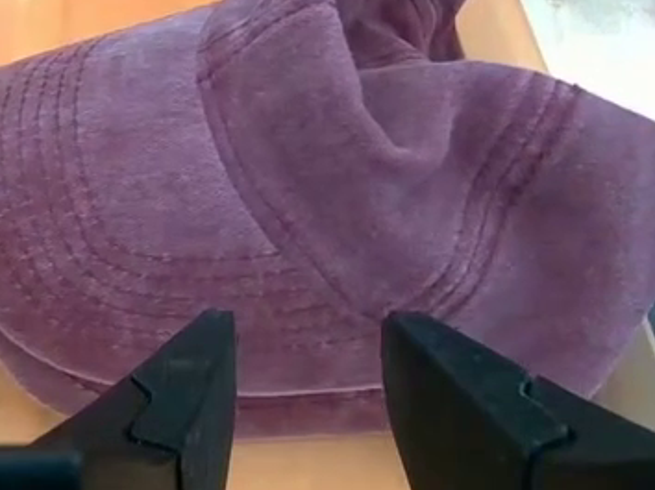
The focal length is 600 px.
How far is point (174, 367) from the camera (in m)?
0.078
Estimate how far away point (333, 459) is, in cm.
18.9
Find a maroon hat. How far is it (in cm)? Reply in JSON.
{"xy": [322, 183], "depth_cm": 14.0}
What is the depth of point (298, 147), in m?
0.141
